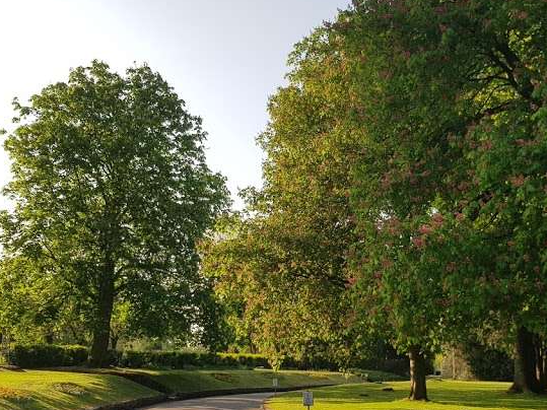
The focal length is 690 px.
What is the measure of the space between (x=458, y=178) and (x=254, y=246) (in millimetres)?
13923

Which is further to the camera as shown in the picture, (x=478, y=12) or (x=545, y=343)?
(x=545, y=343)

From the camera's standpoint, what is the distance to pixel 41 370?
39.2 metres

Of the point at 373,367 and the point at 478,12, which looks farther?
the point at 373,367

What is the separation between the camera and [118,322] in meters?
42.3

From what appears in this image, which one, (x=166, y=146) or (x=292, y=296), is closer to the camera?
(x=292, y=296)

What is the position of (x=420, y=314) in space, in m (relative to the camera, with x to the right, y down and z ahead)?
(3.11, 2.30, 14.16)

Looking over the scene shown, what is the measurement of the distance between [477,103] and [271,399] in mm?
23165

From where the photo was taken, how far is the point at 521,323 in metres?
15.9

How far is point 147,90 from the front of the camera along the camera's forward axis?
40.4 meters

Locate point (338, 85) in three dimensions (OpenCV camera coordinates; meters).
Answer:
(2.59, -4.65, 27.29)

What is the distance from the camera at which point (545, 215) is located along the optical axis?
1110 cm

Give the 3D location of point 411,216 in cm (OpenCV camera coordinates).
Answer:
(296, 25, 1454)

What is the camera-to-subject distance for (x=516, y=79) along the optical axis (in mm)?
15021

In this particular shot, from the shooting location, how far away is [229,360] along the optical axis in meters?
68.7

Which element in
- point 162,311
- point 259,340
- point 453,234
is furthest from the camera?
point 162,311

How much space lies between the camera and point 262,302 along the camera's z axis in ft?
91.4

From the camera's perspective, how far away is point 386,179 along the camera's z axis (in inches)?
588

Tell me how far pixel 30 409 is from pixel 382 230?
44.9 ft

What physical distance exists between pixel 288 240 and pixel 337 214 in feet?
7.02

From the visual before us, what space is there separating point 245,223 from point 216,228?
226 cm

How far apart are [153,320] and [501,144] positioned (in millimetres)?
28469

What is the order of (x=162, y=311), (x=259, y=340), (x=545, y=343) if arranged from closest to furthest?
(x=545, y=343) → (x=259, y=340) → (x=162, y=311)
